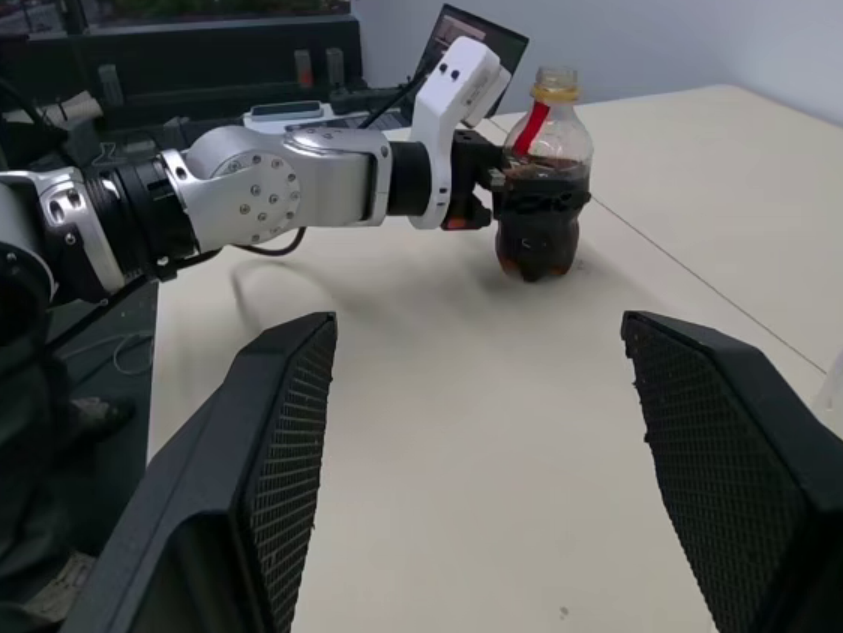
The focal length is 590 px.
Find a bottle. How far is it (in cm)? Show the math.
Position in the image: (549, 147)
Endpoints: (538, 279), (555, 68)
Apparent size = √((555 − 538)² + (279 − 68)²) = 212 px
True size ≈ 14.4 cm
Distance from the camera = focal length × true size / apparent size = 590 × 14.4 / 212 = 40.1 cm
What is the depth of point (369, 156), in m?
0.342
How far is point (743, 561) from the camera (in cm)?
6.8
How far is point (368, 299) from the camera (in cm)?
41.8
